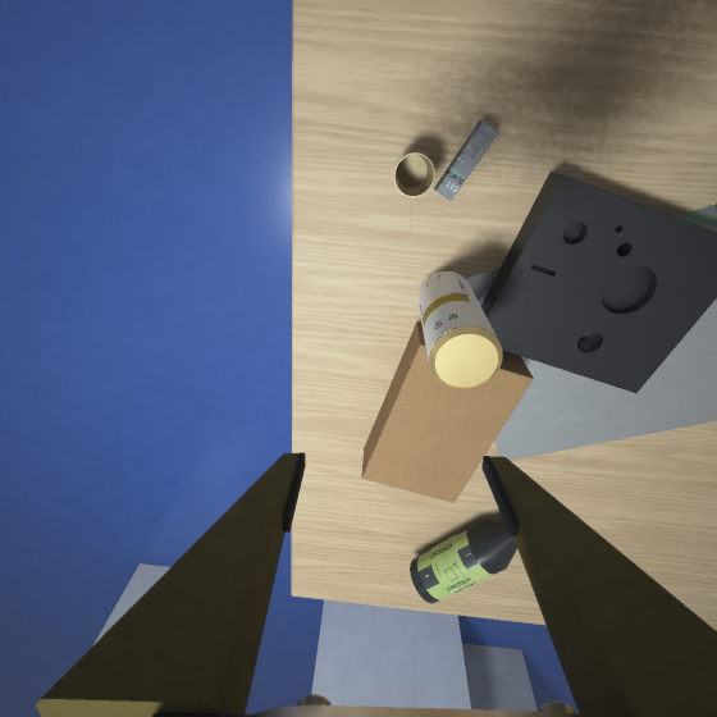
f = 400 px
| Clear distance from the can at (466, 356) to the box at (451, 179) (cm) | 6.6 cm |
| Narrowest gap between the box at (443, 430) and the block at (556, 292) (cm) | 0.8 cm |
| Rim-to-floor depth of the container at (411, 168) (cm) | 3.8 cm |
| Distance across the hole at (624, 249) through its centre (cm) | 1.2 cm |
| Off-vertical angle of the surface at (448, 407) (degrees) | 90° |
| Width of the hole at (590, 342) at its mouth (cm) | 2.3 cm |
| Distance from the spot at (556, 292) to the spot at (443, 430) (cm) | 17.5 cm |
